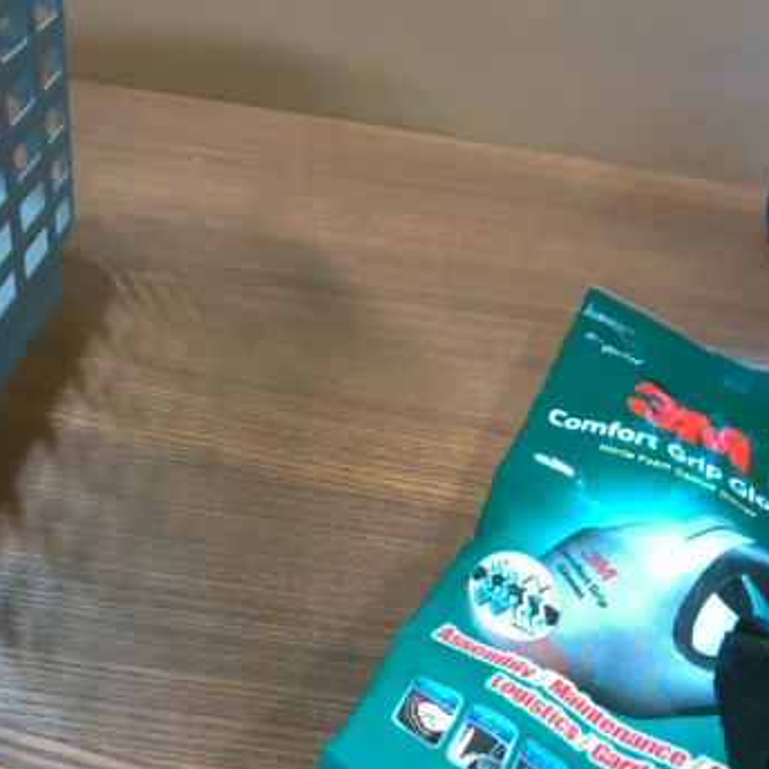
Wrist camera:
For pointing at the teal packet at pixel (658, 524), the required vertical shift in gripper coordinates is down.
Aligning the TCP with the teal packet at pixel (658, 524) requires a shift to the right.
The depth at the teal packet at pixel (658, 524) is 10.8 in.
